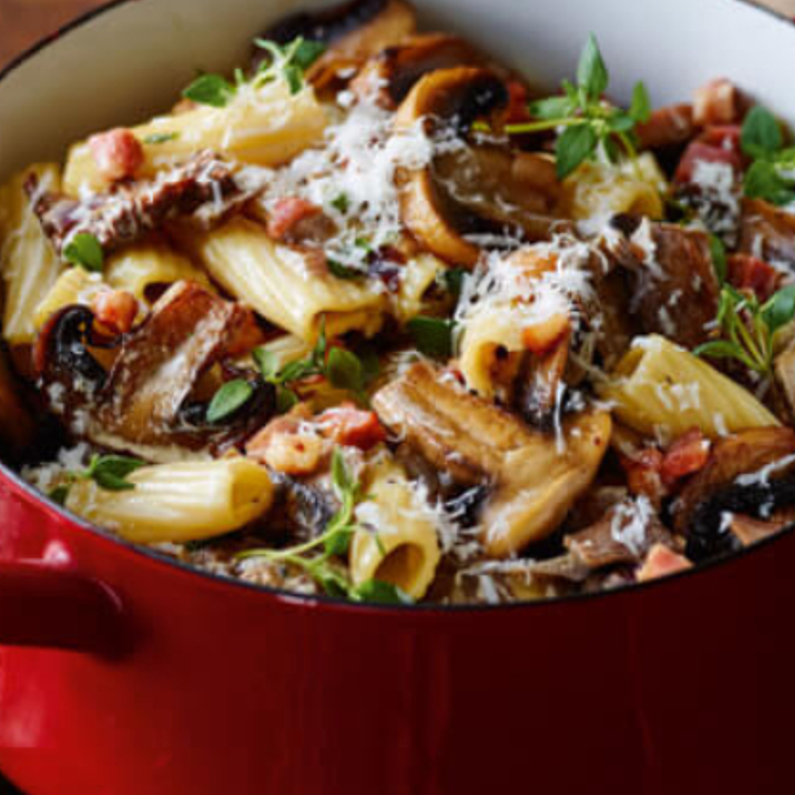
1. The sliced mushroom @ (495,453) width? Tell me briefly.
My estimate is 1.0 in.
2. The sliced mushroom @ (495,453) is how far from the camera? Tell me briefly.
That's 22.9 in.
3. Give an estimate of the overall length of the sliced mushroom @ (495,453). Tell me briefly.
About 1.7 in, I think.
